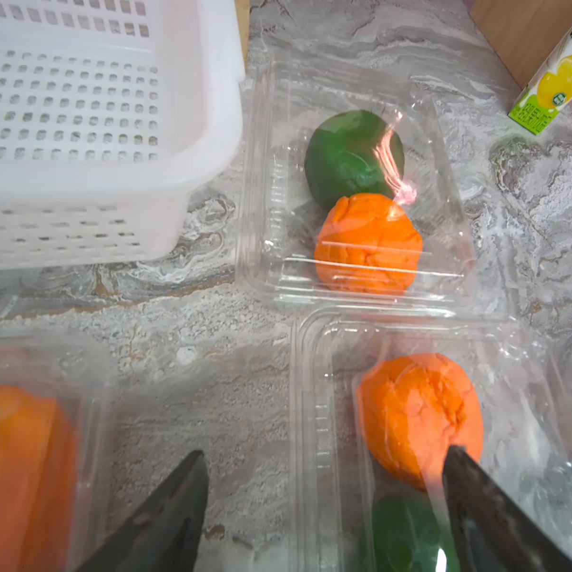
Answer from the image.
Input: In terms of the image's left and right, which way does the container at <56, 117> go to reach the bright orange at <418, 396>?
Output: right
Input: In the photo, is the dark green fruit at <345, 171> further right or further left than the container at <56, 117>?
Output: right
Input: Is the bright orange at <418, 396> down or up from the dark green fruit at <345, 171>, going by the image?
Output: down
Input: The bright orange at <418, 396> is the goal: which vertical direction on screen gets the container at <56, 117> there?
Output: down
